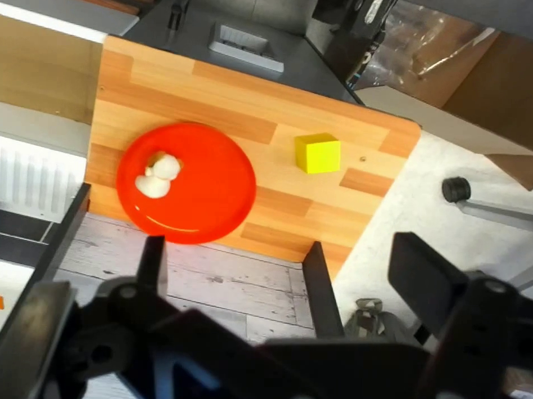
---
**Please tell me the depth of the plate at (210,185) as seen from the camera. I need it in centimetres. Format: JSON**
{"answer_cm": 56.2}

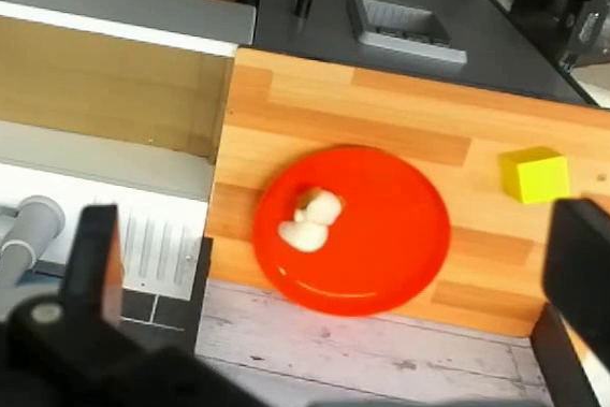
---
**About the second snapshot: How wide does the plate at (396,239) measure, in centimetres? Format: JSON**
{"answer_cm": 19.0}

